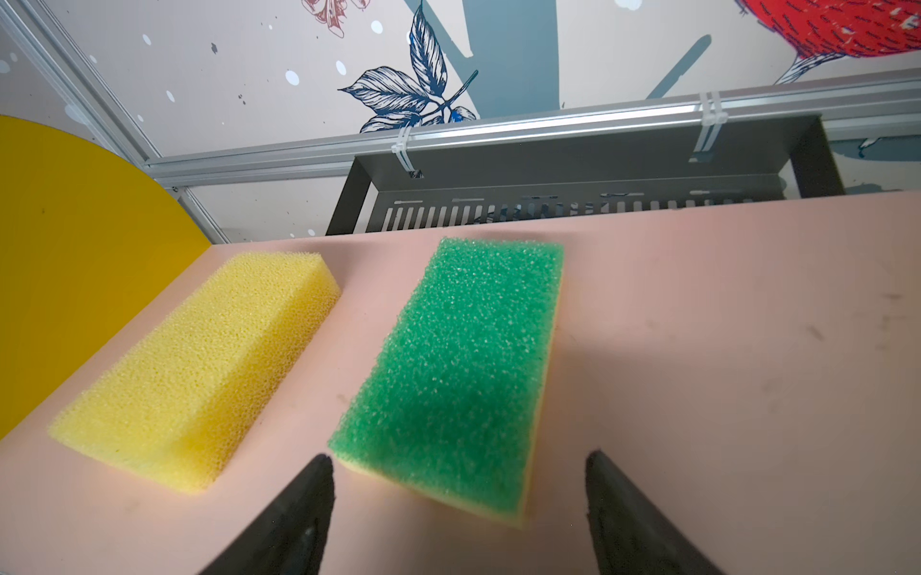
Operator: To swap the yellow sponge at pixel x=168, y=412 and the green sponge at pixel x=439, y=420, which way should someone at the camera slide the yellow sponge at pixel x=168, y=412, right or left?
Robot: right
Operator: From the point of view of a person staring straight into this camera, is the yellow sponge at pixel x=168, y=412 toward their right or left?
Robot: right
